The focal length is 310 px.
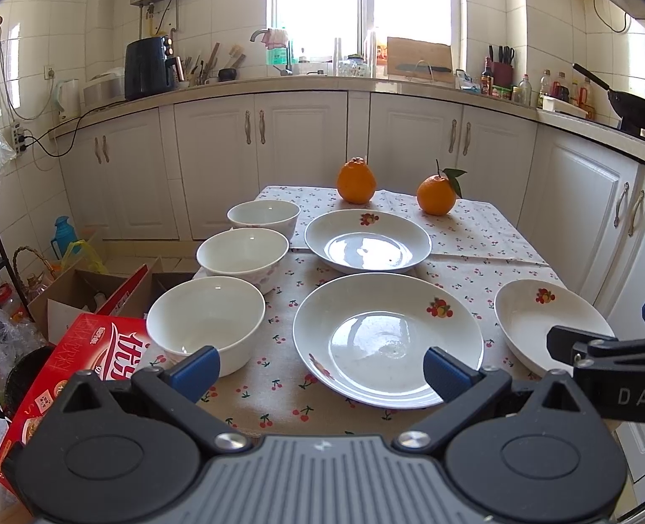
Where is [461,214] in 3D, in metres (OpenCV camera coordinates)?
(0.304, -0.107, 0.631)

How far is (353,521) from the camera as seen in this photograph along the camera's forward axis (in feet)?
0.12

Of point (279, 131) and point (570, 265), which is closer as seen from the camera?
point (570, 265)

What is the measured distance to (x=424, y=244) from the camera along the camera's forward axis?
440 mm

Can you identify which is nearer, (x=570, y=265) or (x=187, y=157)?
(x=570, y=265)

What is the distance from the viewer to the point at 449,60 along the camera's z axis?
1.32 m

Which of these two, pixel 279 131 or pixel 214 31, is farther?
pixel 214 31

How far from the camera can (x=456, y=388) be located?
3.89 inches

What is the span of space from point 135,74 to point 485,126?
1562 mm

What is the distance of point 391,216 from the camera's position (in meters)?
0.51

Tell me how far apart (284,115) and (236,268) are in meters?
0.97

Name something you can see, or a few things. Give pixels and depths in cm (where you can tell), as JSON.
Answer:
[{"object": "red box", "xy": [74, 366]}, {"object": "cherry-print cloth", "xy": [473, 237], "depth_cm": 53.4}]

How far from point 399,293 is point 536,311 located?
7.63 inches

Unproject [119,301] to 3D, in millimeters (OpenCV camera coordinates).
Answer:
(-543, 98, 704)

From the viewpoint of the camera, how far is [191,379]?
4.06 inches

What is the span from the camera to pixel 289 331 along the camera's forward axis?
1.053 feet

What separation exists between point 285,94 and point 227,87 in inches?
9.36

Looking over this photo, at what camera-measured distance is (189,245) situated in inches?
59.11
